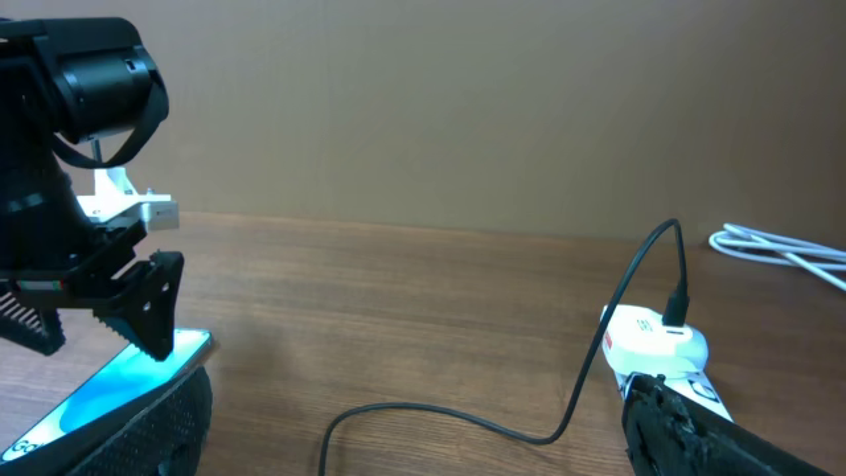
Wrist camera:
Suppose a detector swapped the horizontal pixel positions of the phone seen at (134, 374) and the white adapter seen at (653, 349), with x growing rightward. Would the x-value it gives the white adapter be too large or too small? too small
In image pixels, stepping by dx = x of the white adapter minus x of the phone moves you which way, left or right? right
